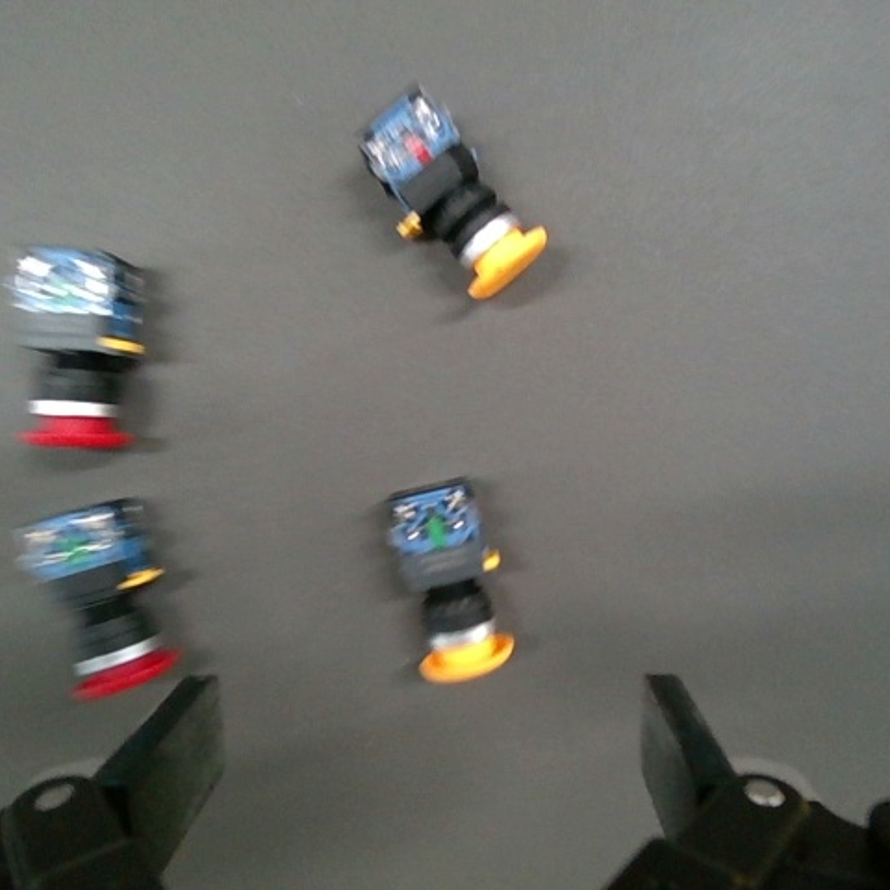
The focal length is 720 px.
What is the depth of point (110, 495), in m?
0.310
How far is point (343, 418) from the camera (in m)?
0.310
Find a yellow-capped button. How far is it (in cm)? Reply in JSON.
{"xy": [520, 249], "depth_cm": 27.8}
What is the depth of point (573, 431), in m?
0.314
